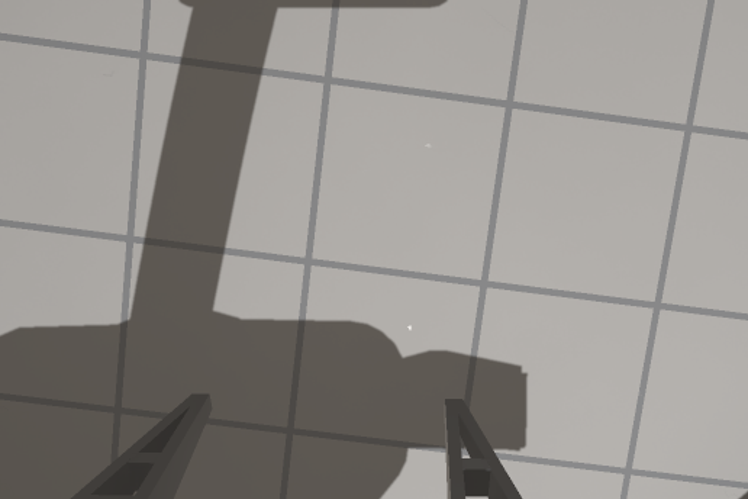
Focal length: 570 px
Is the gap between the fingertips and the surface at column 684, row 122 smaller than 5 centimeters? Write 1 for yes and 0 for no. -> 0
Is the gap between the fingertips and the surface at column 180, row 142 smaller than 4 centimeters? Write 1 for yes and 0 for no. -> 0
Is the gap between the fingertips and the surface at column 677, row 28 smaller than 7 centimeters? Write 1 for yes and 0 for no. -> 0
